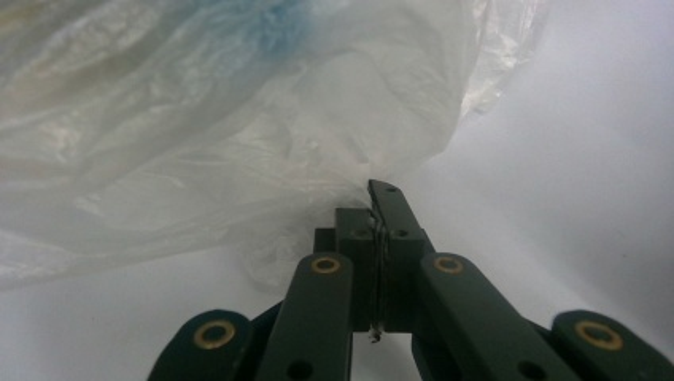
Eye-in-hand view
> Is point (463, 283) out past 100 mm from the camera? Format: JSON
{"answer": false}
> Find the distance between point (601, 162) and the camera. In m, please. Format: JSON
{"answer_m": 0.125}
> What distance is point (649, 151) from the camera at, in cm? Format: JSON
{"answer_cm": 12.6}
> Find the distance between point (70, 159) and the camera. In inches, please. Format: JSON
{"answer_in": 4.2}
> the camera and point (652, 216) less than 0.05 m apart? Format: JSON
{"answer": false}
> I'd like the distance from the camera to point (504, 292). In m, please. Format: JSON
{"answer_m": 0.105}
